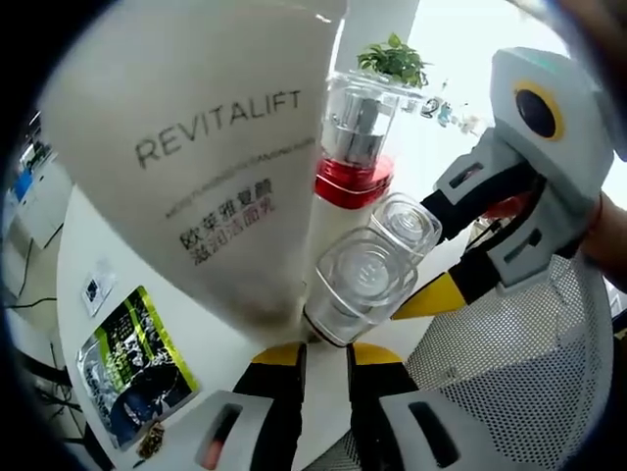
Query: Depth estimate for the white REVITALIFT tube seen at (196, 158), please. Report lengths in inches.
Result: 1.0 in
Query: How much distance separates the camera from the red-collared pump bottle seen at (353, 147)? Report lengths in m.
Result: 0.067 m
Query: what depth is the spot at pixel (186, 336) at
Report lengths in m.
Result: 0.137 m
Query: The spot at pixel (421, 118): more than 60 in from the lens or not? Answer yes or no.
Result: no
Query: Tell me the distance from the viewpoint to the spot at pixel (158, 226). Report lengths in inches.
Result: 1.0 in
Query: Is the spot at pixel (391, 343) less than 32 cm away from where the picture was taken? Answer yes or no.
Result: yes
